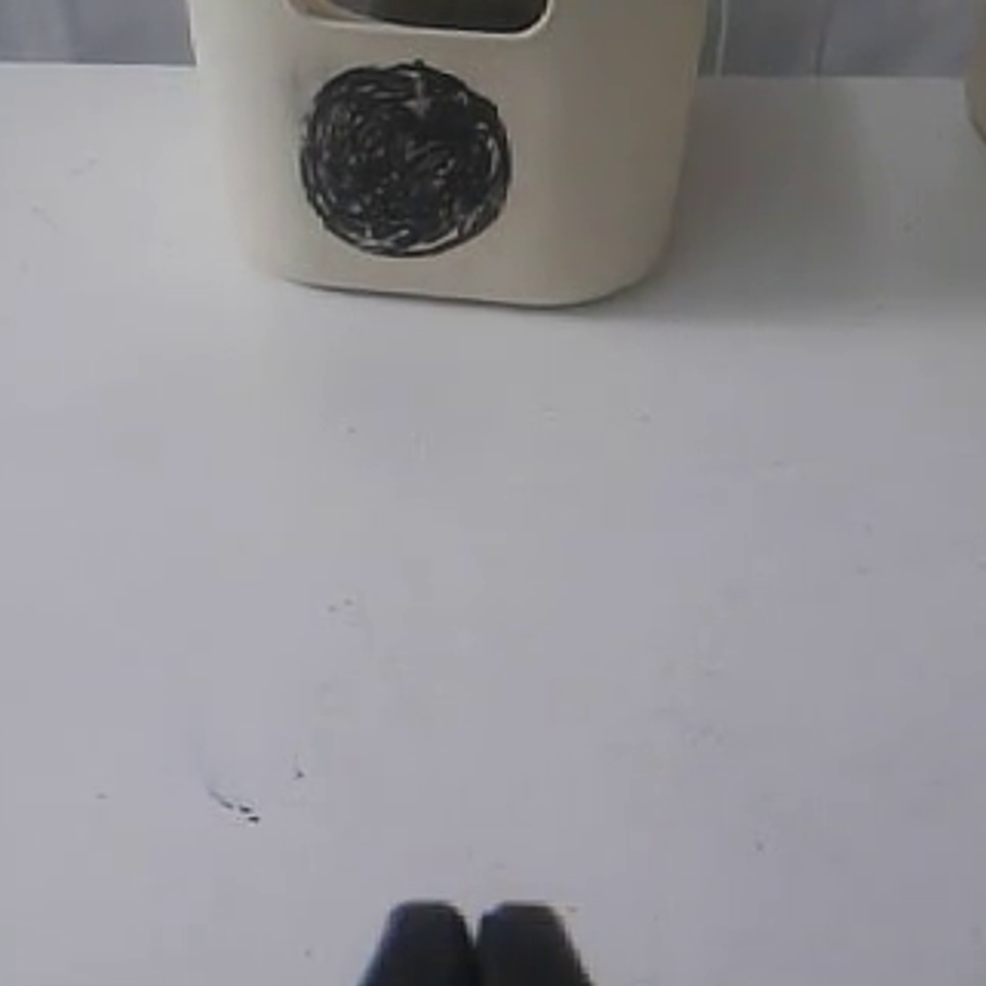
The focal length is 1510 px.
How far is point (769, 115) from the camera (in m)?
0.65
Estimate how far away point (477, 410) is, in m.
0.46
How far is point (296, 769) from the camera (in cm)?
33.7
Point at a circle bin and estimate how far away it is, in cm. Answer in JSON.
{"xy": [446, 139], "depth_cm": 45.8}
